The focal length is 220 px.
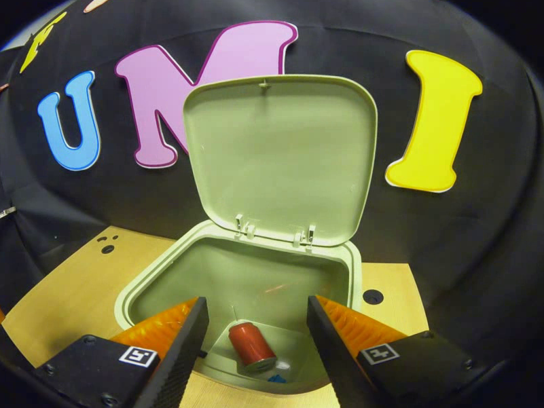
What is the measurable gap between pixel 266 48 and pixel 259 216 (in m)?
0.277

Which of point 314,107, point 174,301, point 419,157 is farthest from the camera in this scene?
point 419,157

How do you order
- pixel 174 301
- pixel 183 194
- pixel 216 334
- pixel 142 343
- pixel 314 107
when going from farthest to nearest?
pixel 183 194, pixel 216 334, pixel 174 301, pixel 314 107, pixel 142 343

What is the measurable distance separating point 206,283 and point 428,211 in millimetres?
450

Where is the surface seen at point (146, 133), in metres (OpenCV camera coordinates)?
(-0.247, -0.163, 0.359)

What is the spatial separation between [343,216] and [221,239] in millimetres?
151

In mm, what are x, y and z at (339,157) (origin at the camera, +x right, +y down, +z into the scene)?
(61, -48, 186)

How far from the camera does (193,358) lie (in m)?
0.083

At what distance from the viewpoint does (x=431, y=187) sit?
0.334 meters

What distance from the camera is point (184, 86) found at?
0.962ft

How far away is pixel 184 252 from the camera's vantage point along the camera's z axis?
9.21 inches

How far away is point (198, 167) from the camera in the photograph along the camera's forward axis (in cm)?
23.6

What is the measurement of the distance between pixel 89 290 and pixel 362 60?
843 millimetres

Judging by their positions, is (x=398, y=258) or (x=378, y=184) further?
(x=398, y=258)

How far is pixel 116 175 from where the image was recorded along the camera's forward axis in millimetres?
456

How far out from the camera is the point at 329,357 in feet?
0.270

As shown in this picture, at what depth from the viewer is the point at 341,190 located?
0.666 feet

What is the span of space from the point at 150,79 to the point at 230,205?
1.017 feet

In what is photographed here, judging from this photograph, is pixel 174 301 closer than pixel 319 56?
Yes

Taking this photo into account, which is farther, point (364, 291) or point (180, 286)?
point (364, 291)

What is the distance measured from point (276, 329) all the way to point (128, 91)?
0.624 m

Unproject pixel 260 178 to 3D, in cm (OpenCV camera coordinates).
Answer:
(-1.2, -3.0, 22.2)

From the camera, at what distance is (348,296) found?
6.26 inches
